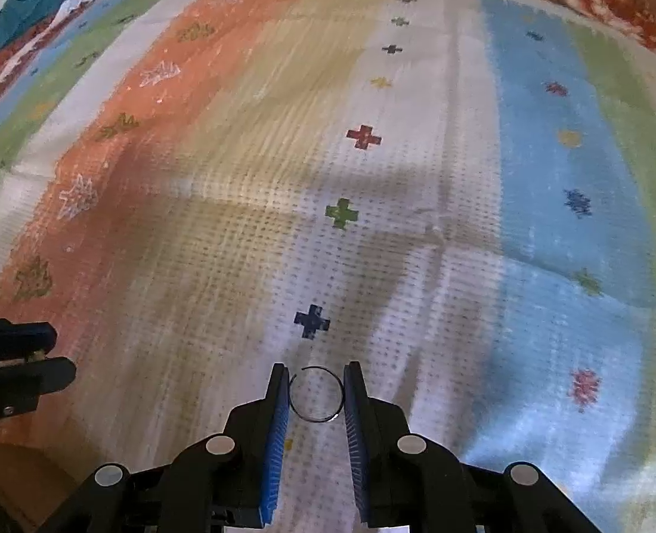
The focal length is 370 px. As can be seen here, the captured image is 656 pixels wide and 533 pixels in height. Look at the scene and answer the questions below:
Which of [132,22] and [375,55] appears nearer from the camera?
[375,55]

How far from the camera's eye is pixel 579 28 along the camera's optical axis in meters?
0.312

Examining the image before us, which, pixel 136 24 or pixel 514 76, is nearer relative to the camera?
pixel 514 76

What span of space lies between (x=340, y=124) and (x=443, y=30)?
175 millimetres

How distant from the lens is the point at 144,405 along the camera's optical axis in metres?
0.154

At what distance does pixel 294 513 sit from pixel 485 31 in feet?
1.324

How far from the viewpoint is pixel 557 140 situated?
214mm

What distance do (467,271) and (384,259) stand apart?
0.137ft

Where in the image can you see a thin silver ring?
[316,394]

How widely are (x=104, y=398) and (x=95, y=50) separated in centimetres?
38.8

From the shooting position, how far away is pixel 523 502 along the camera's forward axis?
0.174ft

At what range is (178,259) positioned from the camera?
0.609 feet

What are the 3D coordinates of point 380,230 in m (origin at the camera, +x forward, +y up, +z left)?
(0.183, 0.018, -0.026)

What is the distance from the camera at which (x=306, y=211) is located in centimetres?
19.0

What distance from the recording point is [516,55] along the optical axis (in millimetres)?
263

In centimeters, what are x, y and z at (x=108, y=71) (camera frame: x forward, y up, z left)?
(27.8, 19.7, 21.4)

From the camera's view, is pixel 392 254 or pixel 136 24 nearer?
pixel 392 254

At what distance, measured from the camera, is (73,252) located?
0.194 metres
